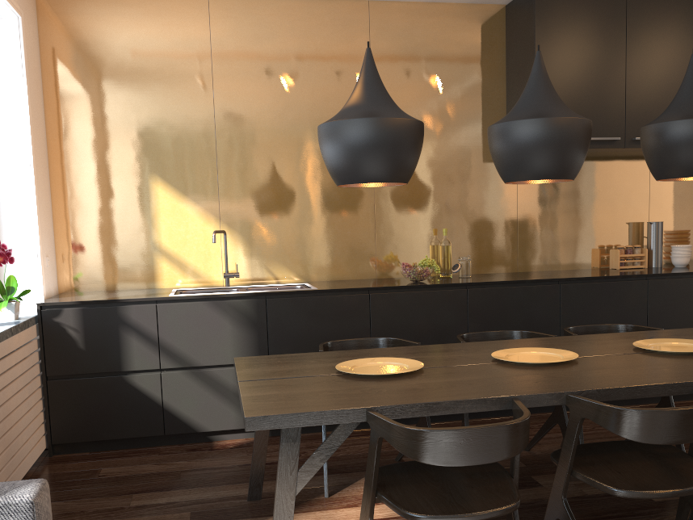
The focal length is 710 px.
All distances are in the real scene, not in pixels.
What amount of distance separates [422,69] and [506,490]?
3.51m

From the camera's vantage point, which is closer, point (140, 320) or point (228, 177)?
point (140, 320)

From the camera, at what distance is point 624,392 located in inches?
95.0

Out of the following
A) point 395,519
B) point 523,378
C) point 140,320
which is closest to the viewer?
point 523,378

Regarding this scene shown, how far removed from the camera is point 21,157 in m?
4.18

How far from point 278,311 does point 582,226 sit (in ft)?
8.22

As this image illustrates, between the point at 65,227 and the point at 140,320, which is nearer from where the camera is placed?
the point at 140,320

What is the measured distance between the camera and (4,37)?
163 inches

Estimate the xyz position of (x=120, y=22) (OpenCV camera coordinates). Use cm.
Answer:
(-144, -152, 470)

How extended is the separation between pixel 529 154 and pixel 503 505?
1332 millimetres

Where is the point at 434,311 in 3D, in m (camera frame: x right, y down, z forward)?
(0.55, 0.32, 4.43)

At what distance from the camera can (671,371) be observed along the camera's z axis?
103 inches

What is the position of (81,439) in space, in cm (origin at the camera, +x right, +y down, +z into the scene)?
(-152, 103, 407)

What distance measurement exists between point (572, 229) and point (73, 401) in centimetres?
364

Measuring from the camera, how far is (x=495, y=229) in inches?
206

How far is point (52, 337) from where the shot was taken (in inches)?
158

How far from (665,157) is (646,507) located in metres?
1.50

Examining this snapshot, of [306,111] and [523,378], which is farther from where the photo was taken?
[306,111]

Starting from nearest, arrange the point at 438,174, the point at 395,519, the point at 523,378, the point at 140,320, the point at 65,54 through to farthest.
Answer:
the point at 523,378, the point at 395,519, the point at 140,320, the point at 65,54, the point at 438,174

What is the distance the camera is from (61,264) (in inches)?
184

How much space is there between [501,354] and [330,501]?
1036 mm

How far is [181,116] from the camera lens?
479 cm

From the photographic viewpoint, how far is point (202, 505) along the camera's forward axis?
3.23 meters
